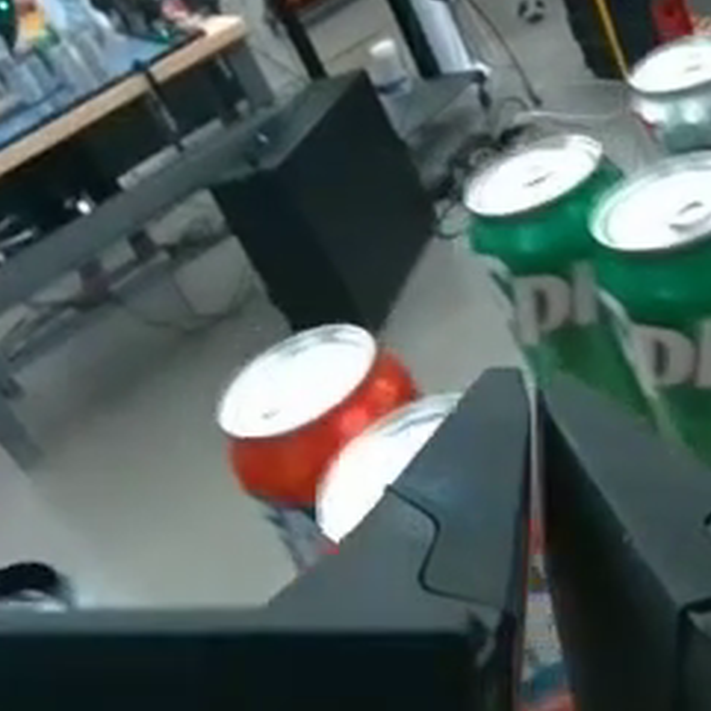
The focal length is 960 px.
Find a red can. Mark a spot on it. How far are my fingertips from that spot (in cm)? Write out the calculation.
Where the fingertips would meet: pixel (531, 412), depth ~ 11.0 cm
Red can: pixel (320, 387), depth ~ 29.5 cm
Ahead = object depth - fingertip depth = 29.5 - 11.0 = 18.5 cm
Right of the fingertips ~ -4.8 cm
Down from the fingertips ~ 2.5 cm
Distance = sqrt(ahead**2 + right**2 + down**2) = sqrt(18.5**2 + (-4.8)**2 + 2.5**2) = 19.3 cm
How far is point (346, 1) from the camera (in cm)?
508.8
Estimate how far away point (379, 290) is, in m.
2.680
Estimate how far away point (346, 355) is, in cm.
30.5
